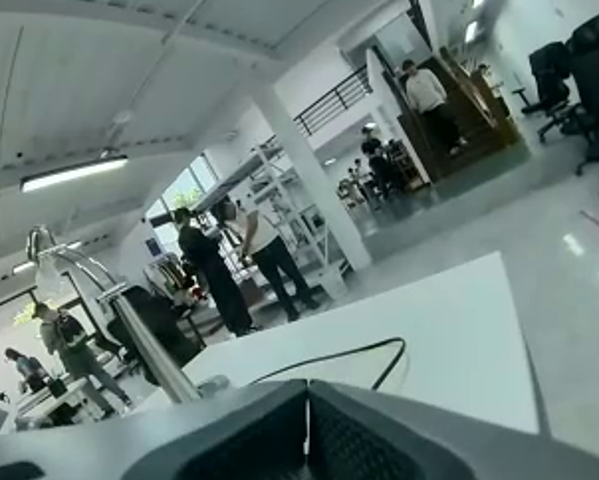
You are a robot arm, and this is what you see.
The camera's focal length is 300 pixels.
Q1. How far does point column 213, row 58 lie from the point of view of this shot (metres)?
A1. 2.81 m.

Q2. what is distance of point column 482, row 288 to the camera
Measure in metres.
A2. 0.34 m.

Q3. Please determine how far apart point column 548, row 205 and point column 213, row 58 are. Measure in metres.
A3. 3.46 m.

Q4. Please tell me the depth of point column 548, row 205 as seen from the camera. Measure in metres.
A4. 2.03 m.

Q5. So how far away from us is point column 237, row 189 in this picture (metres)?
A5. 3.97 m.

Q6. Point column 70, row 191 vs point column 550, row 250: how much deeper into the scene is the first (metres)?
A6. 1.94 m.

Q7. Taking depth into account, what's the distance between point column 237, row 189 and point column 244, row 28 (metres)?
A7. 1.99 m.

